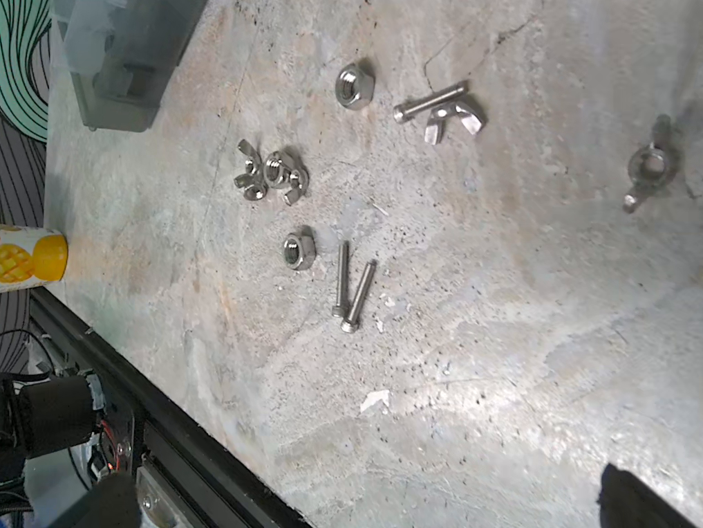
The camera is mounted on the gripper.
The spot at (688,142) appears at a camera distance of 14.1cm.
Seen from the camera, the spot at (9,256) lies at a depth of 53.4cm.
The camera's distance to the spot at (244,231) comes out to 31.2cm.
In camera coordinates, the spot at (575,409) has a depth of 16.9cm.
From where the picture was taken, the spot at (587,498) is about 16.8cm away.
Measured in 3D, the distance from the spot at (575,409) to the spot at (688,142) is 9.1cm.
